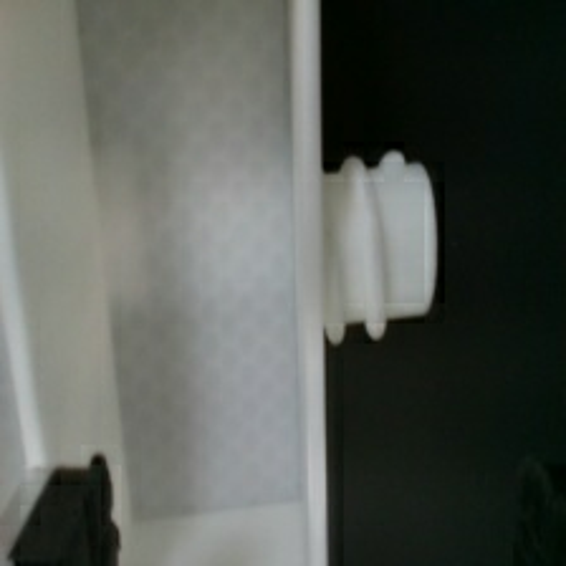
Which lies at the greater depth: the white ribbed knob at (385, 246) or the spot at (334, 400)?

the spot at (334, 400)

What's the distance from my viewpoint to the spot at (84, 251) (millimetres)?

111 mm

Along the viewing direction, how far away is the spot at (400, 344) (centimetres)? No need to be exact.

13 cm

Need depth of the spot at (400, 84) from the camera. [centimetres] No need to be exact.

12 cm

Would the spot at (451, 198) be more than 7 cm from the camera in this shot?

yep

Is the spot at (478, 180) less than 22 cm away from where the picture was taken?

yep

